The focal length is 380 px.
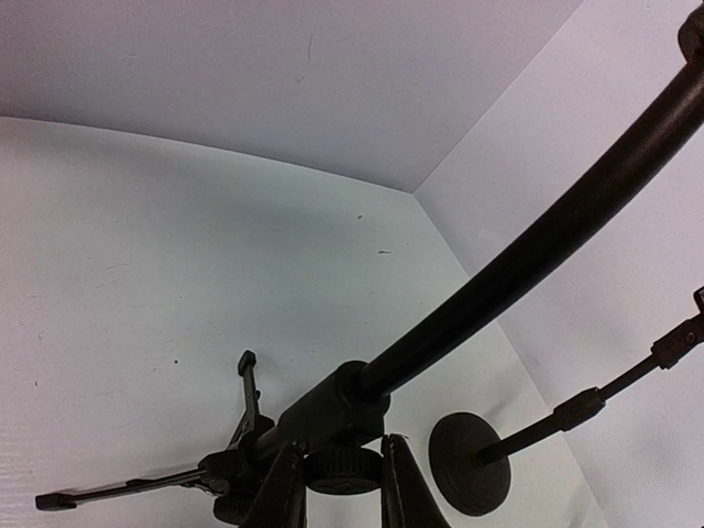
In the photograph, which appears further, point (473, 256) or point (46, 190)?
point (473, 256)

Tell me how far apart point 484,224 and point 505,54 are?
28.9 cm

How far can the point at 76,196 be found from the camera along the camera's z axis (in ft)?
0.874

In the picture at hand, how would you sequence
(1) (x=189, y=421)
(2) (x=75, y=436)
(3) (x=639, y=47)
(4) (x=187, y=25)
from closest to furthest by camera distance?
(2) (x=75, y=436) < (1) (x=189, y=421) < (4) (x=187, y=25) < (3) (x=639, y=47)

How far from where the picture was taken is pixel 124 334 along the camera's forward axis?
227mm

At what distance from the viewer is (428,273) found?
1.725ft

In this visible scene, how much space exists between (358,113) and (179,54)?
0.258m

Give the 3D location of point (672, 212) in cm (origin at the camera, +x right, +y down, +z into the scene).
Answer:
(45.5, -7.2, 38.4)

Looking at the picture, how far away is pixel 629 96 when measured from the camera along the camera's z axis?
0.417m

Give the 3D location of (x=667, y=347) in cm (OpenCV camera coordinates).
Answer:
(23.6, 6.0, 20.2)

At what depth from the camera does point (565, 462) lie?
0.423 metres

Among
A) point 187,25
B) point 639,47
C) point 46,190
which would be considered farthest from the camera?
point 639,47

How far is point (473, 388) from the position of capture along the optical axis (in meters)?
0.411

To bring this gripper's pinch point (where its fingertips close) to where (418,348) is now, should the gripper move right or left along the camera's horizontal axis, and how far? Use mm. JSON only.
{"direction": "right", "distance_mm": 18}

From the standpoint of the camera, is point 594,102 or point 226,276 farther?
point 594,102

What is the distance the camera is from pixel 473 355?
457mm

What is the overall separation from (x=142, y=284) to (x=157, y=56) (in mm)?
236

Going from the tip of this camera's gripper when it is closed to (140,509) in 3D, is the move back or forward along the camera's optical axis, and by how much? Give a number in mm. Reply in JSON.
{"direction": "forward", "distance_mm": 68}

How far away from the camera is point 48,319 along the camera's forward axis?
7.71 inches

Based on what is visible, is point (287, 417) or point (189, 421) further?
point (189, 421)

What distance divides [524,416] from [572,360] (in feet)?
0.444

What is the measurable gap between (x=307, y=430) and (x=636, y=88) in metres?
0.626

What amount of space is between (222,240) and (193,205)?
0.050m

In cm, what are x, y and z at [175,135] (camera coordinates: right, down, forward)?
(-20.1, -15.3, 40.3)

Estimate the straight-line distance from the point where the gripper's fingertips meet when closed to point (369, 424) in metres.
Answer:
0.012

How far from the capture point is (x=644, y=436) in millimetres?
393

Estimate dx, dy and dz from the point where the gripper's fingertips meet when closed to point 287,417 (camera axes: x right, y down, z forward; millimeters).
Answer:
(-18, -2, 22)
